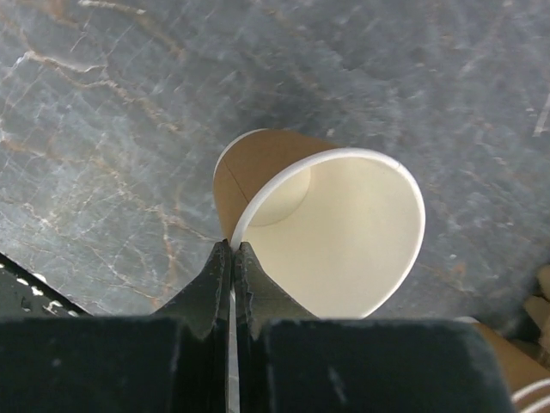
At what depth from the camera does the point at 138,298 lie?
0.910 feet

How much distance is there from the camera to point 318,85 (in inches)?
9.73

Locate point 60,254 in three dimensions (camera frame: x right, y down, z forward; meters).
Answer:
(-0.147, 0.033, 0.241)

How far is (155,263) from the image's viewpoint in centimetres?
26.8

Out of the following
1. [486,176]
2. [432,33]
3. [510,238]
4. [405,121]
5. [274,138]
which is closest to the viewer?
[274,138]

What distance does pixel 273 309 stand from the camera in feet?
0.27

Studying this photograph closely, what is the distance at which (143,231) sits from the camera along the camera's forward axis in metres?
0.25

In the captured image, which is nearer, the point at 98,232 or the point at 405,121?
the point at 98,232

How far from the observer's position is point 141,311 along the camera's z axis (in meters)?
0.28

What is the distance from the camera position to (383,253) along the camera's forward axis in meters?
0.18

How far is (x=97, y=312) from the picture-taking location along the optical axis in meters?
0.27

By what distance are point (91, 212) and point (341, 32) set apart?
0.648 feet

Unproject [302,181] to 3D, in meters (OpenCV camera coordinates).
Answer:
(0.015, -0.014, 0.214)

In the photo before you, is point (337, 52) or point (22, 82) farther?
point (337, 52)

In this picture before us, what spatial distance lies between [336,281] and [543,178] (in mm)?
276

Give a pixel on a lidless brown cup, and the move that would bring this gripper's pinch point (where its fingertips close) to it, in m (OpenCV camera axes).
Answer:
[331,233], offset (0.046, -0.003, 0.052)

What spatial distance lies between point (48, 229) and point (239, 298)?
19.8 cm

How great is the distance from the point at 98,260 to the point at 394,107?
236 millimetres
